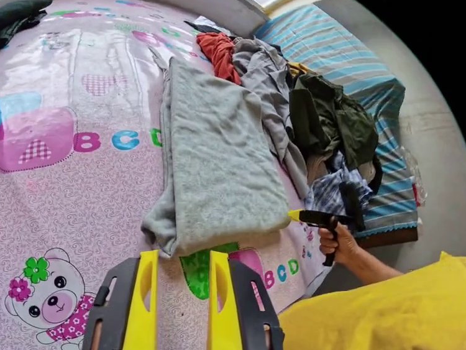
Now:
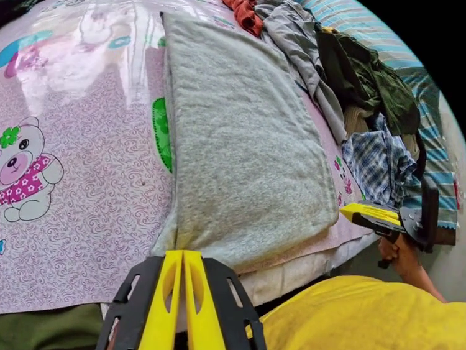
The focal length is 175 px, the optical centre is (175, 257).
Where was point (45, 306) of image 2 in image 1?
out of view
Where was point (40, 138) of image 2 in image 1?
[77, 276]
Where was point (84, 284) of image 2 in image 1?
out of view
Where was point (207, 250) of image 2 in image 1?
hidden
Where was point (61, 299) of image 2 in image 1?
out of view
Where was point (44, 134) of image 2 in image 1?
[80, 271]
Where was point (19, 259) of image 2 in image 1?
out of view
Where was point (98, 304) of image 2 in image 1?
out of view
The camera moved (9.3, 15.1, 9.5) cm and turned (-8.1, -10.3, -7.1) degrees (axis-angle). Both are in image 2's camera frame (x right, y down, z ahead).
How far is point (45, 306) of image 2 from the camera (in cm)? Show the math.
In image 1: out of view, so can't triangulate
Depth by eye ≈ 19.7 cm
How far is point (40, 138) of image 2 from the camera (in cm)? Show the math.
In image 1: (77, 276)
Lens distortion: too large to triangulate
Depth by eye ≈ 17.5 cm
